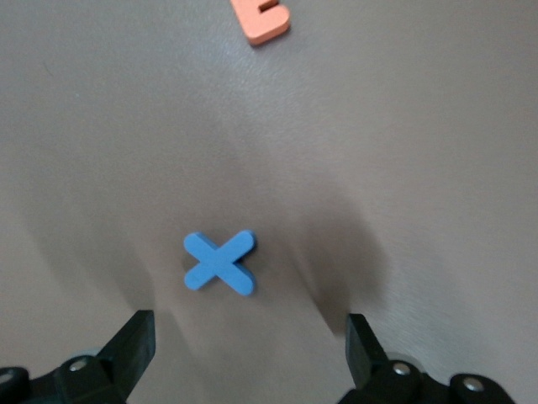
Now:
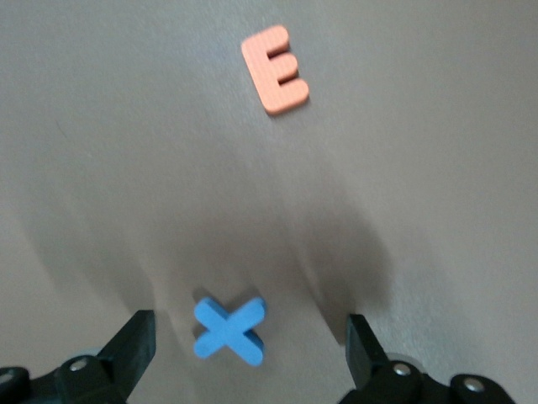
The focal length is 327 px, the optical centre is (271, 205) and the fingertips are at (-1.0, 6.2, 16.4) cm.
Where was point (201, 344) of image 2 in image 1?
[191, 275]
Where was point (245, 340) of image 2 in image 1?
[235, 270]
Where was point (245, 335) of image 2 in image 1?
[235, 265]
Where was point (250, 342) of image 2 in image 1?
[240, 271]
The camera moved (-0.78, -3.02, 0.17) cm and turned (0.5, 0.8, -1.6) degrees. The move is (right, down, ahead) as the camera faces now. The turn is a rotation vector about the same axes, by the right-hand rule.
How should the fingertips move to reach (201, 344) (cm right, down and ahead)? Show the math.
Match in image 1: (191, 275)
Lens distortion: small
With the camera's turn undone = (191, 275) rotated by (-0.5, -0.8, 1.6) degrees = (184, 276)
Shift in y = 276 - 344 = -68 px
Pixels from centre = 276 - 205 = 71 px
Depth = (focal length · move down - pixels from centre · move ahead) / shift = (327 · (-3.02) - 71 · 0.17) / (-68) = (-987.54 - 12.07) / (-68) = -999.61 / (-68) = 14.7 cm
Right of the camera = (x - centre x) · depth / focal length = (201 - 271) · 14.7 / 327 = -3.1 cm
Down from the camera = (y - centre y) · depth / focal length = (344 - 205) · 14.7 / 327 = 6.2 cm
From the fingertips = (right, down, depth) - fingertips = (-3.1, 6.2, 14.7) - (-1.0, 6.2, 16.4) = (-2.1, 0.0, -1.7) cm
Between the fingers? maybe
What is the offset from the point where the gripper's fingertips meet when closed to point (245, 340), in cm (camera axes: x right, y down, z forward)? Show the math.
Match in image 1: (235, 270)
Lens distortion: small
With the camera's turn undone = (235, 270) rotated by (-0.5, -0.8, 1.6) degrees = (228, 272)
Shift in y = 272 - 340 = -68 px
Pixels from centre = 272 - 205 = 67 px
Depth = (focal length · move down - pixels from centre · move ahead) / shift = (327 · (-3.02) - 67 · 0.17) / (-68) = (-987.54 - 11.39) / (-68) = -998.93 / (-68) = 14.7 cm
Right of the camera = (x - centre x) · depth / focal length = (245 - 271) · 14.7 / 327 = -1.2 cm
Down from the camera = (y - centre y) · depth / focal length = (340 - 205) · 14.7 / 327 = 6.1 cm
From the fingertips = (right, down, depth) - fingertips = (-1.2, 6.1, 14.7) - (-1.0, 6.2, 16.4) = (-0.2, -0.1, -1.7) cm
Between the fingers? yes
